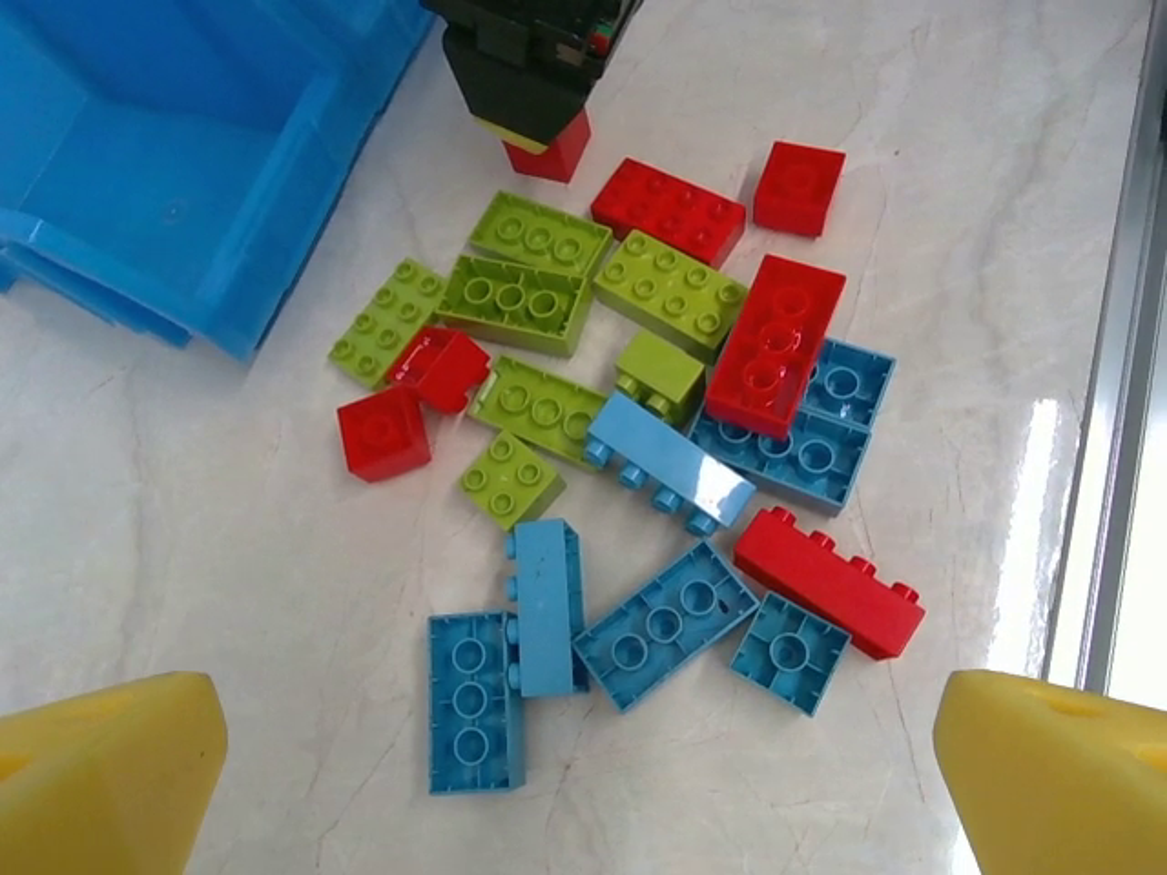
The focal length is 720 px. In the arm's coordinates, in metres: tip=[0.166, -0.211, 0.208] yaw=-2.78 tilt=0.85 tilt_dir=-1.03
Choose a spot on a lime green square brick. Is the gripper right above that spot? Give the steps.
Lime green square brick: at (507, 482)
Going straight down, the gripper lands at: (678, 715)
Gap right in the image ≈ -0.062 m
Gap up in the image ≈ 0.091 m
Image right, in the arm's axes = (cos(yaw), sin(yaw)) = (cos(-2.78), sin(-2.78)) = (-0.935, -0.354)
Image up, in the arm's axes = (-sin(yaw), cos(yaw)) = (0.354, -0.935)
Move = gap right × image right + gap up × image up = -0.062 × (-0.935, -0.354) + 0.091 × (0.354, -0.935) = (0.090, -0.063) m
New position = tip + move = (0.166, -0.211) + (0.090, -0.063) = (0.256, -0.274) m
Distance to move = √(0.090² + (-0.063)²) = 0.110 m
Lined up (within 0.02 m)? 0.110 ≥ 0.02, so no
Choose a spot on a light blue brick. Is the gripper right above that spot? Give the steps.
Light blue brick: at (695, 600)
Going straight down, the gripper lands at: (678, 715)
Gap right in the image ≈ 0.010 m
Gap up in the image ≈ 0.041 m
Image right, in the arm's axes = (cos(yaw), sin(yaw)) = (cos(-2.78), sin(-2.78)) = (-0.935, -0.354)
Image up, in the arm's axes = (-sin(yaw), cos(yaw)) = (0.354, -0.935)
Move = gap right × image right + gap up × image up = 0.010 × (-0.935, -0.354) + 0.041 × (0.354, -0.935) = (0.005, -0.042) m
New position = tip + move = (0.166, -0.211) + (0.005, -0.042) = (0.171, -0.253) m
Distance to move = √(0.005² + (-0.042)²) = 0.042 m
Lined up (within 0.02 m)? 0.042 ≥ 0.02, so no
